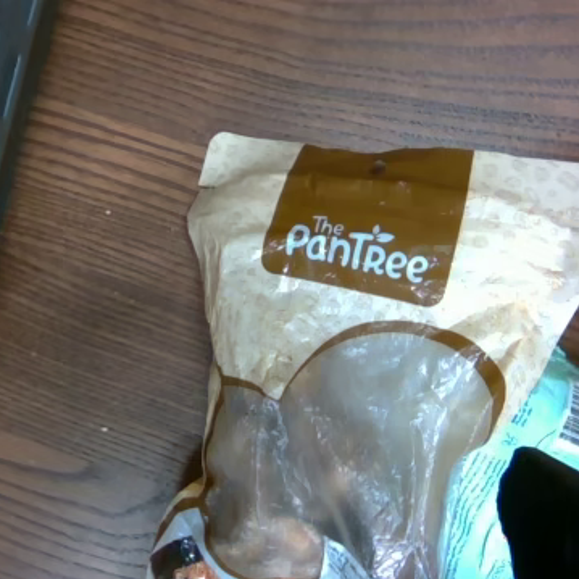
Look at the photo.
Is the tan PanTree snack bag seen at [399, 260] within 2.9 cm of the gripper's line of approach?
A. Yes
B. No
B

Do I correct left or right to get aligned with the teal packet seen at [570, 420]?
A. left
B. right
B

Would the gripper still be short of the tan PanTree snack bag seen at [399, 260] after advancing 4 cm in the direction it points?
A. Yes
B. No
A

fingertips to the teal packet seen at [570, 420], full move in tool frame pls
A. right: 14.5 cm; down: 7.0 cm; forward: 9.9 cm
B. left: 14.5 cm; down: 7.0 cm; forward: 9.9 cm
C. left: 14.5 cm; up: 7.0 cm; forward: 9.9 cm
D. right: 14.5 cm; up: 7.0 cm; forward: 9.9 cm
A

